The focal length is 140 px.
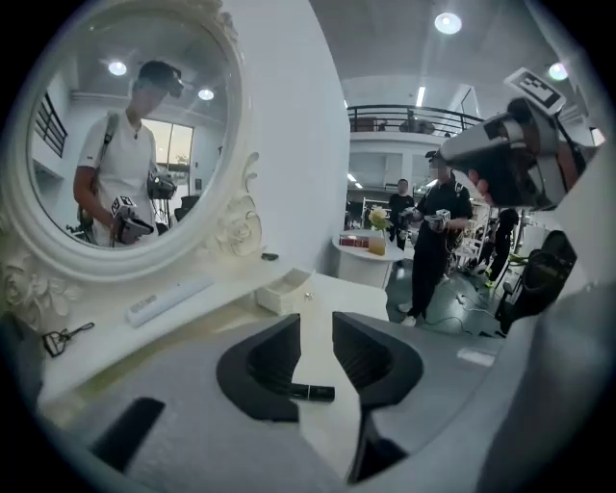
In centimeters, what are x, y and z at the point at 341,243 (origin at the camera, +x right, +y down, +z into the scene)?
(21.8, -0.2, 106.6)

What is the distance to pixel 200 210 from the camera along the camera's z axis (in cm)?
26.8

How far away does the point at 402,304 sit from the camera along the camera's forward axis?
1.50m

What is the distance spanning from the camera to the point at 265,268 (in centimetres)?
38.2

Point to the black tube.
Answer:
(310,393)

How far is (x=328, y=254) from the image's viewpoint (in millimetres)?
1318

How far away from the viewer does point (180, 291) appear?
0.20m

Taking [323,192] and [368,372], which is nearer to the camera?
[368,372]

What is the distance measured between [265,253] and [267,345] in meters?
0.41

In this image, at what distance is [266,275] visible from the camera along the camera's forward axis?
1.126ft

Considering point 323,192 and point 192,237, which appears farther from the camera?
point 323,192

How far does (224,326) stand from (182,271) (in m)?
0.15

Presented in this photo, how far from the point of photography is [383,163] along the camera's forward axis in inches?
118.75

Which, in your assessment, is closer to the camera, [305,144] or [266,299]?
[266,299]

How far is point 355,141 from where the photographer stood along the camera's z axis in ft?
9.42

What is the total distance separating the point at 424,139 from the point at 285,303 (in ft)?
12.48

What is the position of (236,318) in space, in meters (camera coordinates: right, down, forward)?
(-0.179, 0.178, 0.300)

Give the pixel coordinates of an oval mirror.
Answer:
(115,144)

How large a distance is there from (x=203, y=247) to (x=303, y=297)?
26.6cm
